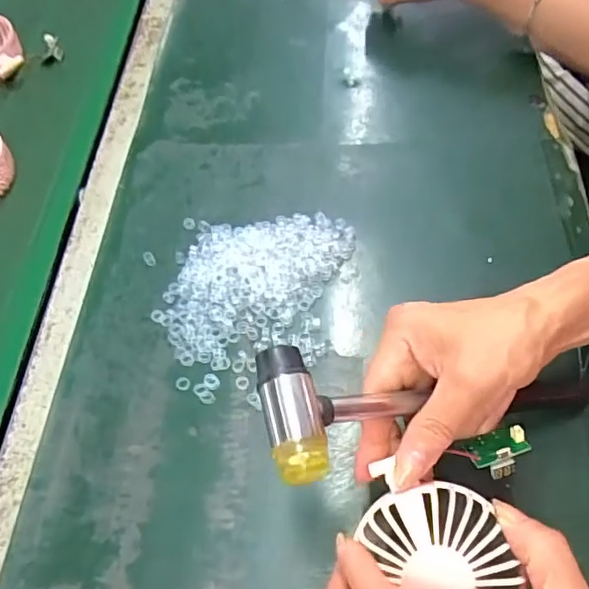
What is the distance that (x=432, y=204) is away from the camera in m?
0.483

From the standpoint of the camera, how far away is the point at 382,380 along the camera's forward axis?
27.3cm

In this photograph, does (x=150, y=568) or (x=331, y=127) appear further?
(x=331, y=127)

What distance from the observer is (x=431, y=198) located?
0.489 meters

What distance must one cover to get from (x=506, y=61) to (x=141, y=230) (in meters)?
0.406

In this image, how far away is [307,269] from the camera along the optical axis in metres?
0.441

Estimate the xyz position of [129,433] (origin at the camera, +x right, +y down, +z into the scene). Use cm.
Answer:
(-11.1, 9.8, 38.9)

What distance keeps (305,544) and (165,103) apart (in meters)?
0.445

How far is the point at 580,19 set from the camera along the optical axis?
50.6 cm

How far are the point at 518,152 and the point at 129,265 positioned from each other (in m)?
0.356

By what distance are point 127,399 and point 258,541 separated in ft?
0.463

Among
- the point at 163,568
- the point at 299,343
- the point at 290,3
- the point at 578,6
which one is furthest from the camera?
the point at 290,3

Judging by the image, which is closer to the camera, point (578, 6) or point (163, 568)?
point (163, 568)

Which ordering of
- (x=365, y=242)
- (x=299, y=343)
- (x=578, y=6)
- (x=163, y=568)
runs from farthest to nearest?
(x=578, y=6) → (x=365, y=242) → (x=299, y=343) → (x=163, y=568)

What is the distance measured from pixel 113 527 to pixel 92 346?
0.451 ft

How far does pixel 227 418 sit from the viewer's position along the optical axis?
385 mm

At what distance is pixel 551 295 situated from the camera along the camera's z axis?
0.281 m

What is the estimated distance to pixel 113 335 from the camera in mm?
434

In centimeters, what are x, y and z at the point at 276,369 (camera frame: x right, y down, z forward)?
(-0.6, 3.4, 24.0)

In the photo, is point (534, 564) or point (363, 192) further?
point (363, 192)

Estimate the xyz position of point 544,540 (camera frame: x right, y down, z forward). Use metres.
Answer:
(0.113, 0.111, 0.227)

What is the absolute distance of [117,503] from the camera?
0.362m

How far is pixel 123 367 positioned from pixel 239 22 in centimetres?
43.0
